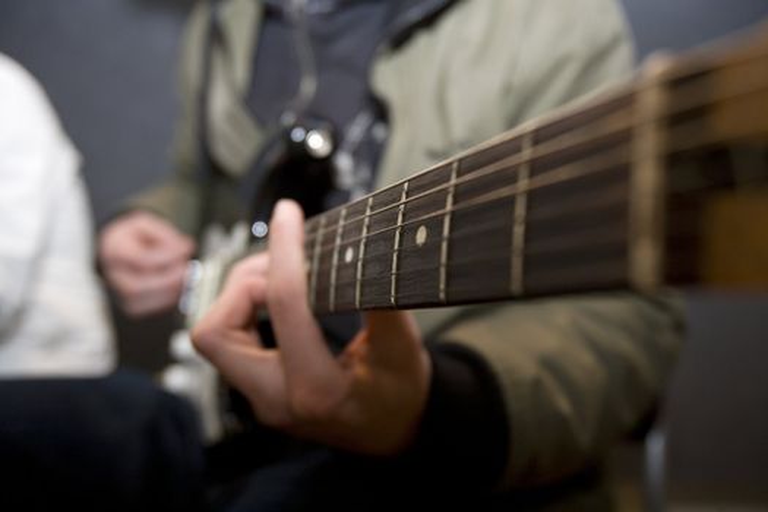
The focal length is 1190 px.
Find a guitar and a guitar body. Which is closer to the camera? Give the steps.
Guitar: at (559, 205), depth ≈ 51.6 cm
Guitar body: at (211, 275), depth ≈ 105.6 cm
Comparison: 51.6 < 105.6
Answer: guitar
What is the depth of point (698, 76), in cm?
46.8
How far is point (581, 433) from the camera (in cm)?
88.2
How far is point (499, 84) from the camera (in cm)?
100.3
